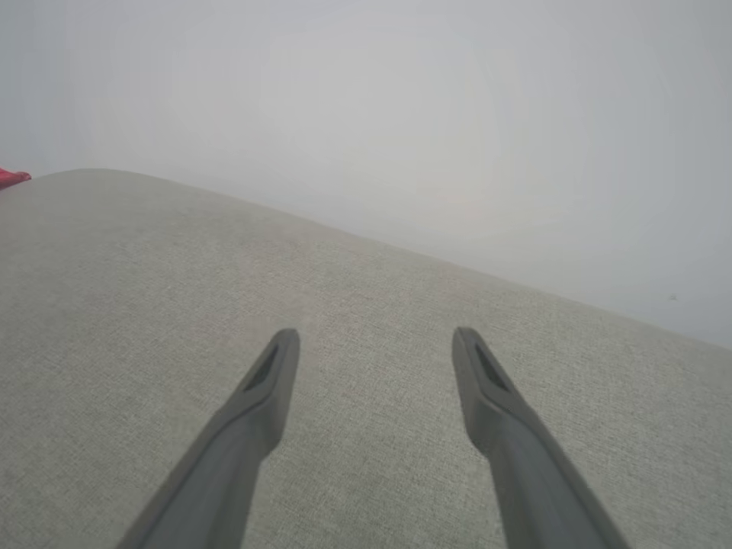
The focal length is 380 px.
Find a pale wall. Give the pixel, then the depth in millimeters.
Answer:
(413, 113), 472 millimeters

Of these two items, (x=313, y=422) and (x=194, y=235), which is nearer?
(x=313, y=422)

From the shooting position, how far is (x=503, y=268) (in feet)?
1.787

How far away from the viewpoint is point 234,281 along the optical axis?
32.8cm

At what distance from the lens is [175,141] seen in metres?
0.642

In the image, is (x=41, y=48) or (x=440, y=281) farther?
(x=41, y=48)

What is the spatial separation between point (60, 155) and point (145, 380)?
778 mm

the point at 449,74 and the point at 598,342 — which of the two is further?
the point at 449,74

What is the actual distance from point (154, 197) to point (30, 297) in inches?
8.07

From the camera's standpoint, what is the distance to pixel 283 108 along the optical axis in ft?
1.756

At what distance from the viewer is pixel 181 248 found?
0.369 metres

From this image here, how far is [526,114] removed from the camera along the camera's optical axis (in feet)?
1.396

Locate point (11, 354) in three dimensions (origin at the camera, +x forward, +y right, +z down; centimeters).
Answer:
(25.3, -24.6, 5.5)

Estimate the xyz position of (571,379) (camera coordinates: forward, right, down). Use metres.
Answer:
(0.269, 0.148, 0.076)

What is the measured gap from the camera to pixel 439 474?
8.06 inches

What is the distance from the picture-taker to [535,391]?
0.837ft

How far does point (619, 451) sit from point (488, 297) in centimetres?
15.4

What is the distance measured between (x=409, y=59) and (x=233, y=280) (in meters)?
0.323
